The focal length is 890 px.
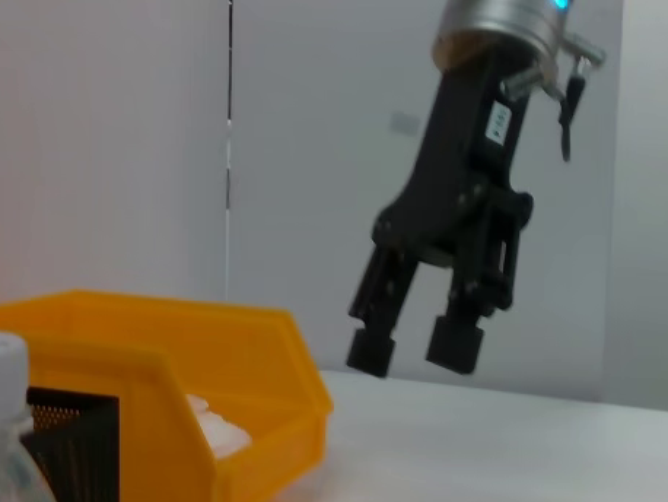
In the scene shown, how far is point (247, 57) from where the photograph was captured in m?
0.935

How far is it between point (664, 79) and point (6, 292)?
208.4cm

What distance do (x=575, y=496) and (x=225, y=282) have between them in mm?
481

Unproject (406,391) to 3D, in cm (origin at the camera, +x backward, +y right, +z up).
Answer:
(-84.0, 6.8, -13.3)

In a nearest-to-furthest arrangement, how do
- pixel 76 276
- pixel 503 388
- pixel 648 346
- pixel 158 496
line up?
pixel 158 496
pixel 76 276
pixel 503 388
pixel 648 346

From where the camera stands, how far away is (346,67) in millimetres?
896

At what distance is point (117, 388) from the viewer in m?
0.481

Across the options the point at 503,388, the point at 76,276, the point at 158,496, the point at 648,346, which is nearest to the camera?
the point at 158,496

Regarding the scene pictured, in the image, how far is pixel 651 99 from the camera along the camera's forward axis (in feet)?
7.787

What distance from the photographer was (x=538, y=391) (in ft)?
2.791

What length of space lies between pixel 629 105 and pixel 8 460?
7.857 feet

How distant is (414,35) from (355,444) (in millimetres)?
408

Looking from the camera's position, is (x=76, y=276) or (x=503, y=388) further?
(x=503, y=388)

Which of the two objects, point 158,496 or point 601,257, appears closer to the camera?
point 158,496

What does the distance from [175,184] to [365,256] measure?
20.2 cm

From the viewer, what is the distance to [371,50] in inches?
34.85

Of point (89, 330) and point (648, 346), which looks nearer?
point (89, 330)

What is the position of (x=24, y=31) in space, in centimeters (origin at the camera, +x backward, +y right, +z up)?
(-67.2, -23.2, 16.5)

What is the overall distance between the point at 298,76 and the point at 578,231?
0.323m

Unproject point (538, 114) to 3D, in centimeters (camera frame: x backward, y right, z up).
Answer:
(-83.4, 19.3, 12.9)

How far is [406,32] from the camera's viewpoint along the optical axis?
872 mm

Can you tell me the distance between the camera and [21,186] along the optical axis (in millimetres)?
676

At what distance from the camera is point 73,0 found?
72.0 centimetres
